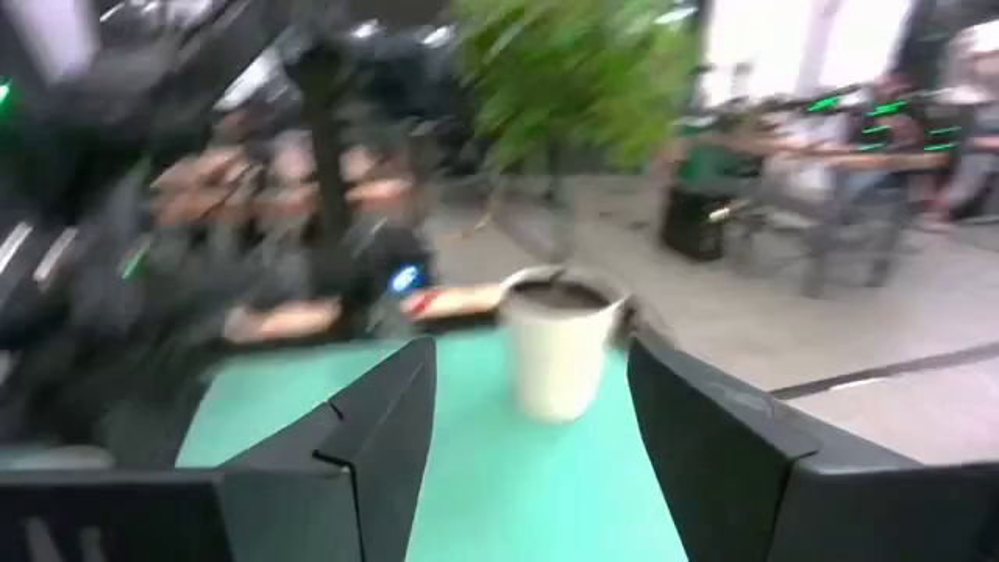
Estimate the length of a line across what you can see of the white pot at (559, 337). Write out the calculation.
True size ≈ 10.9 cm
Edge pixels: (509, 328), (604, 358)
Size in pixels = √((604 − 509)² + (358 − 328)²) = 100 px
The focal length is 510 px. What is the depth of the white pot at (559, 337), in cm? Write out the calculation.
Depth = focal length × true size / size in pixels = 510 × 10.9 / 100 = 55.6 cm
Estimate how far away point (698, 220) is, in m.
3.409
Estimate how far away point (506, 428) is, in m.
0.558
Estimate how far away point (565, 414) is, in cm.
57.4
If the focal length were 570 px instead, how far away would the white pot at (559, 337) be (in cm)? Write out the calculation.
Depth = focal length × true size / size in pixels = 570 × 10.9 / 100 = 62.1 cm
